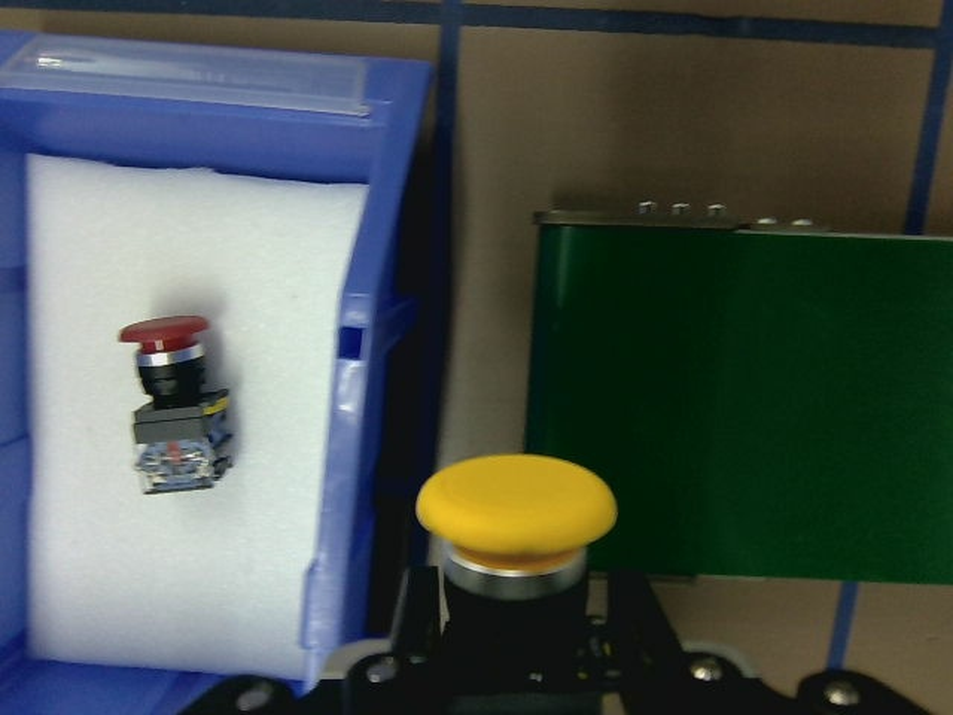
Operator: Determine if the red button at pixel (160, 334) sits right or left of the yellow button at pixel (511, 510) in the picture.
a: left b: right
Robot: a
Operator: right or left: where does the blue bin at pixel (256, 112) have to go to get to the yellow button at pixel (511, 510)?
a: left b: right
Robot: b
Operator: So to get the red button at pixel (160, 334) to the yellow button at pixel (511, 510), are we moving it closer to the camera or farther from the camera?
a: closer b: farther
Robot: a
